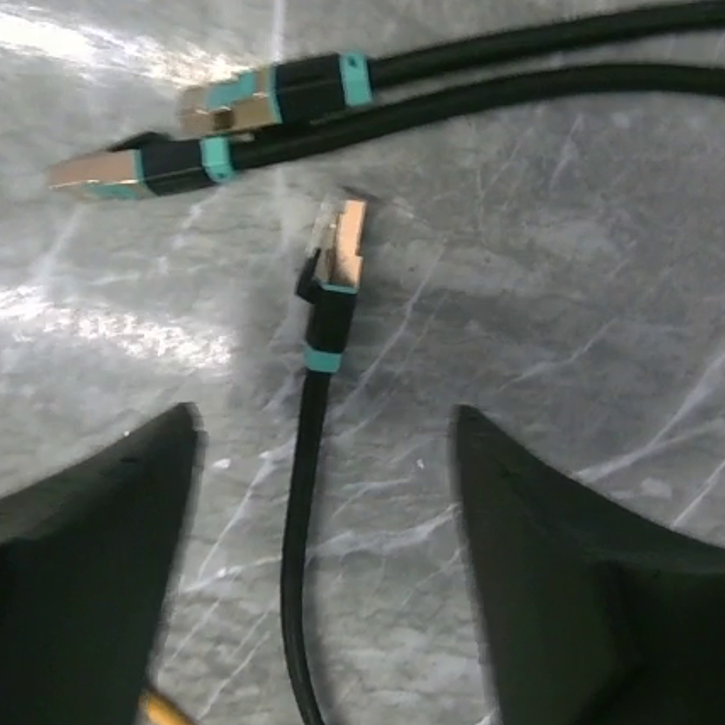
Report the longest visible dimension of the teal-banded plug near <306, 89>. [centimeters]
4.5 cm
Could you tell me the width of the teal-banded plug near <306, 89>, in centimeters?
1.4 cm
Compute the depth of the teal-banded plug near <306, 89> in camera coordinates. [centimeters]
14.5 cm
